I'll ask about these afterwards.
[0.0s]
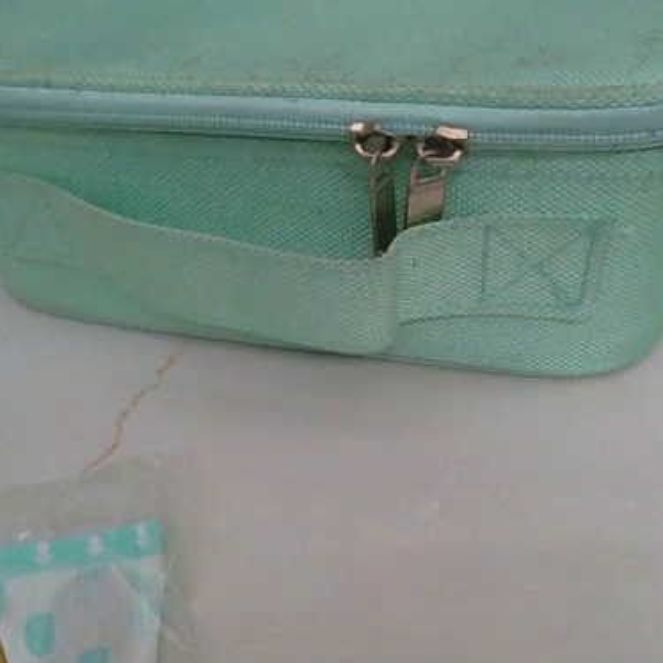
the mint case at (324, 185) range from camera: 18 cm
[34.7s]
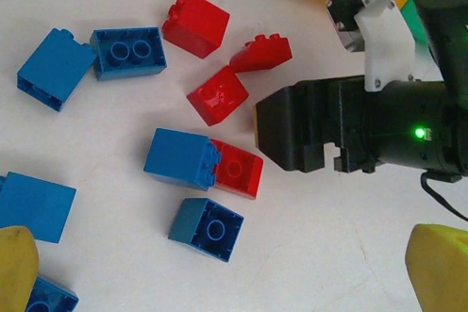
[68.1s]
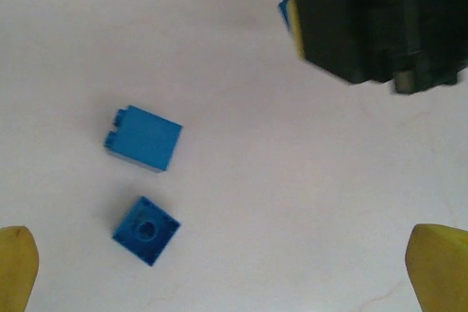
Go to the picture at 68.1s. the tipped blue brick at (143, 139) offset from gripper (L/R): left 5 cm
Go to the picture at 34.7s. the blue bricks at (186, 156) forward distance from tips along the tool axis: 14 cm
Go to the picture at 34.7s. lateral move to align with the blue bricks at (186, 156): left 2 cm
